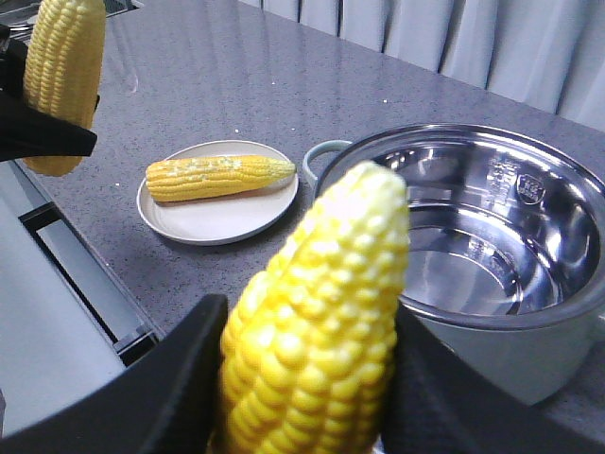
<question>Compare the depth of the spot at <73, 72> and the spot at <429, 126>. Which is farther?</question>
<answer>the spot at <429, 126></answer>
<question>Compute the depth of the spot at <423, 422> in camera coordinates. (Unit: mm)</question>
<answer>roughly 77 millimeters</answer>
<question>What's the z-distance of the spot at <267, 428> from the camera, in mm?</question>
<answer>roughly 86 millimeters</answer>
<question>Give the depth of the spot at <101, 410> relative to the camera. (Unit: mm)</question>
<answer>roughly 68 millimeters</answer>
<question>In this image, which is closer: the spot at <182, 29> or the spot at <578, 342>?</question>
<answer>the spot at <578, 342></answer>
